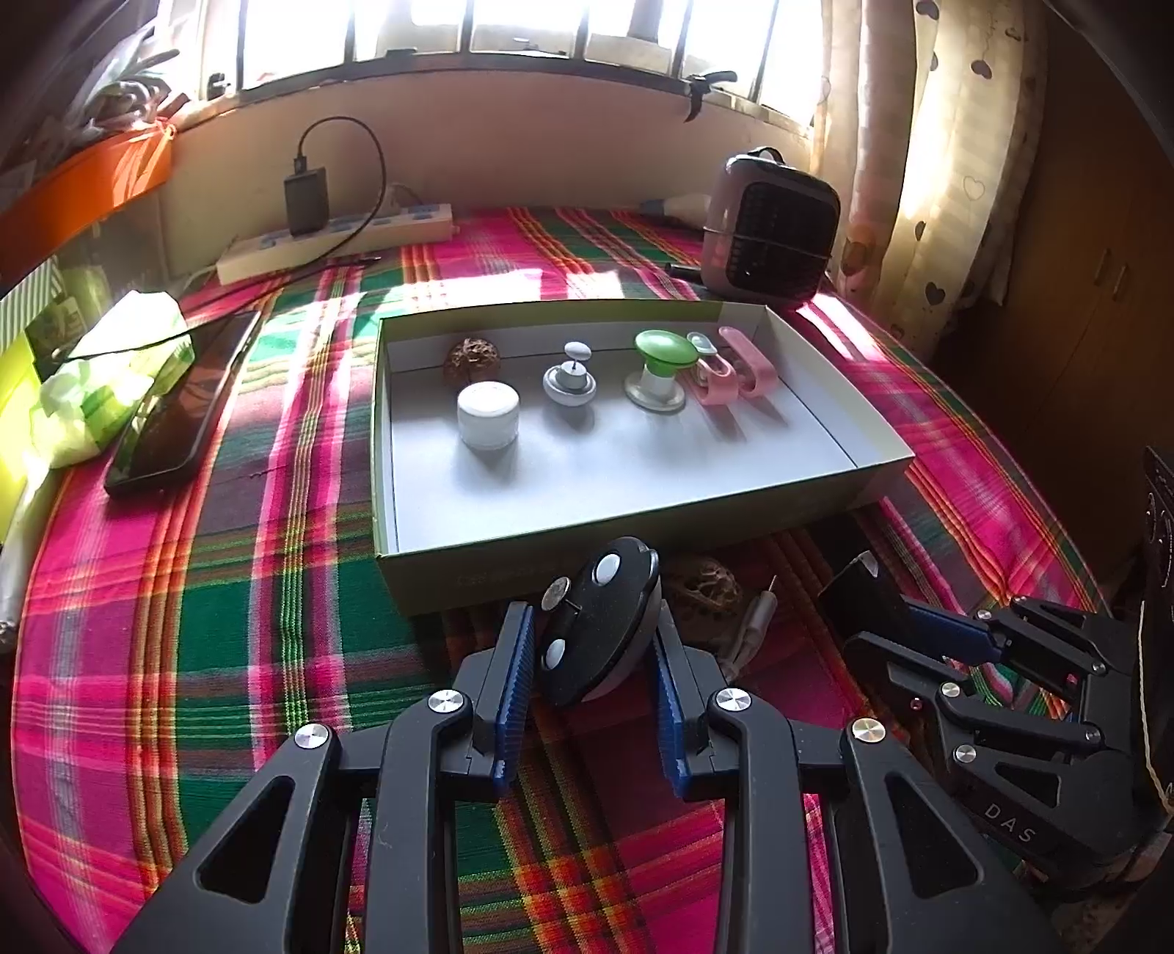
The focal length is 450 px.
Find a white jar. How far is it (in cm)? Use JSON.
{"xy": [489, 415], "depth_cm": 18.3}
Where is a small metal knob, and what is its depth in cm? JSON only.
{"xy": [571, 379], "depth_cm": 21.0}
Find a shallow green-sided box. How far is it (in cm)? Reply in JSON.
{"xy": [514, 569], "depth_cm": 13.7}
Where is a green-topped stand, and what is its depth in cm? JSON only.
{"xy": [661, 368], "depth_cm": 21.6}
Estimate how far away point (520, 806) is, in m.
0.11
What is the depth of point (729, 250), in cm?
31.5
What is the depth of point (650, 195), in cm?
52.5
